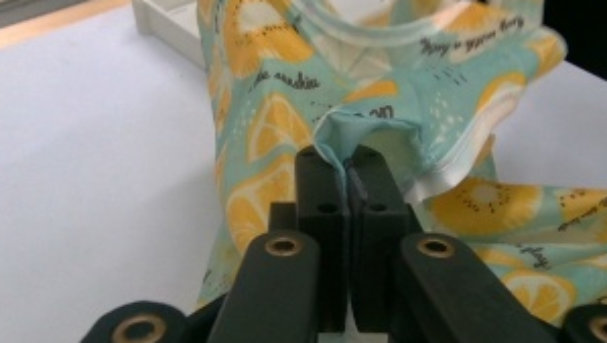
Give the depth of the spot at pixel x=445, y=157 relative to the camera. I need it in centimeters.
13.6 cm.
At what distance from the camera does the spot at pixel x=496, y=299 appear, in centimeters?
6.3 cm.
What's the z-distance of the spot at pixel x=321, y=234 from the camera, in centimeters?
8.6 cm.
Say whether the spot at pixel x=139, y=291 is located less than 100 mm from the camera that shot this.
Nope.
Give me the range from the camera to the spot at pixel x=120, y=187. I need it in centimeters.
31.2 cm.
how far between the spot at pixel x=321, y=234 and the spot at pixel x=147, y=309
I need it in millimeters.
35 mm.
